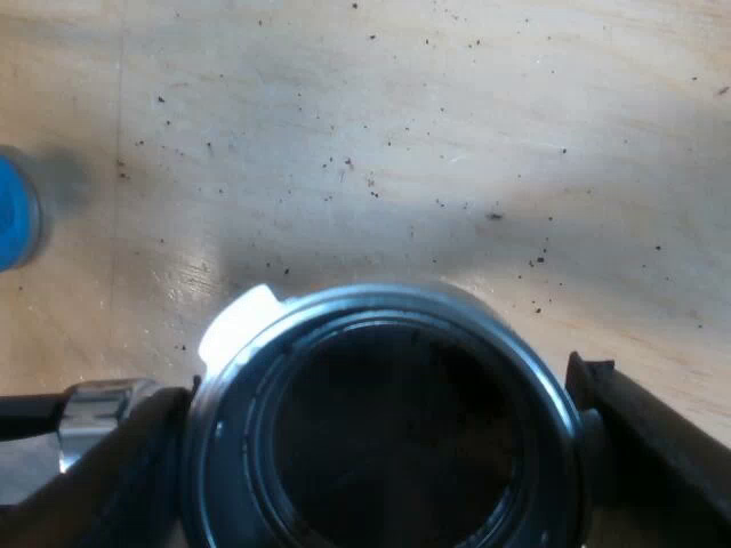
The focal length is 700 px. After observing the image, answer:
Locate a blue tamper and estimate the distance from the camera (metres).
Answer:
[11,211], 0.276 metres

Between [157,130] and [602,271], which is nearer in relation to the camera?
[602,271]

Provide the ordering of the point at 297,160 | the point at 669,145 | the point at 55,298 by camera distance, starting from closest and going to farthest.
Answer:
the point at 669,145
the point at 297,160
the point at 55,298

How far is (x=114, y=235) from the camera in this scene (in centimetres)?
27.6

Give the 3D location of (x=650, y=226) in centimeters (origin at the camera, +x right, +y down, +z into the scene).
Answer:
(8.1, -1.8, 20.6)

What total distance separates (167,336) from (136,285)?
0.077 feet

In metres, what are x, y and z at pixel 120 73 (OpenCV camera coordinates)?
(-0.095, -0.080, 0.263)

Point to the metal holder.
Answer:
(388, 445)

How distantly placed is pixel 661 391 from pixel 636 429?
0.135 metres

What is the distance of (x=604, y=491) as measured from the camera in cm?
9.9

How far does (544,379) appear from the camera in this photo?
0.341 feet

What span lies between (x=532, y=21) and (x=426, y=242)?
74mm

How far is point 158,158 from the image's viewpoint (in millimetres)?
263

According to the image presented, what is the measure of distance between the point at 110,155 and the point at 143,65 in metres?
0.037

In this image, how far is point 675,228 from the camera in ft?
0.669

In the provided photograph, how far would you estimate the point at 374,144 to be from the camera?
0.233 m

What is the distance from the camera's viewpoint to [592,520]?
102mm

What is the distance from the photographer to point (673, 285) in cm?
20.7

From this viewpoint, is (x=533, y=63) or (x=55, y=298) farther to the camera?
(x=55, y=298)
